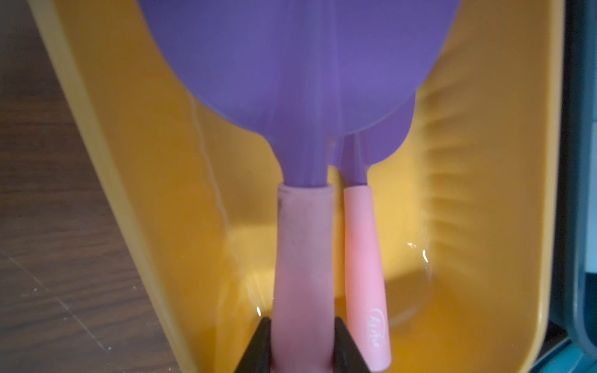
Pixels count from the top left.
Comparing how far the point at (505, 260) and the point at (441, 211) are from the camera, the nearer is the point at (505, 260).
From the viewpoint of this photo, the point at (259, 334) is 7.9 cm away.
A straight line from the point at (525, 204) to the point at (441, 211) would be 4.6 cm long.
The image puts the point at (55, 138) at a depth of 11.3 cm.
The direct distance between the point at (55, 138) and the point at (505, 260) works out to 24.5 cm.
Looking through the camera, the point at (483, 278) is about 12.1 cm away.
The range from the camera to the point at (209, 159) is 12.5 cm.
